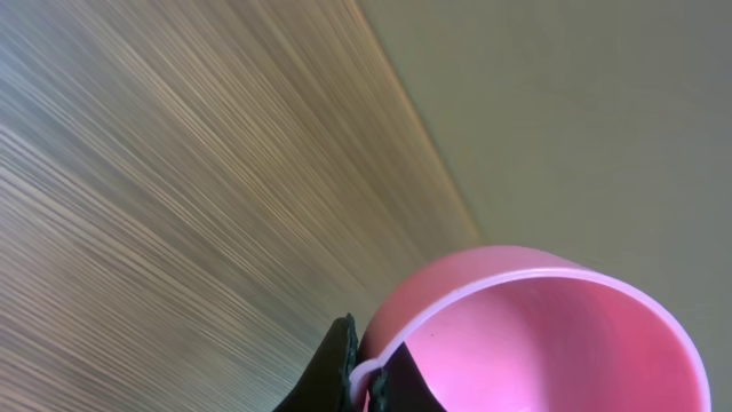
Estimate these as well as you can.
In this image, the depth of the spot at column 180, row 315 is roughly nine inches.
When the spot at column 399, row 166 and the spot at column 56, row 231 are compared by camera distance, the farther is the spot at column 399, row 166.
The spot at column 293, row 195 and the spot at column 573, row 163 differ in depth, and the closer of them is the spot at column 293, row 195.
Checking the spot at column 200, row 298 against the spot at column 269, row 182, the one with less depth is the spot at column 200, row 298.
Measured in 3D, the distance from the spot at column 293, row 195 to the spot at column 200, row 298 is four inches.
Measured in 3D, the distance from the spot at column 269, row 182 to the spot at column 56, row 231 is five inches.
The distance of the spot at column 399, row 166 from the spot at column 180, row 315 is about nine inches.
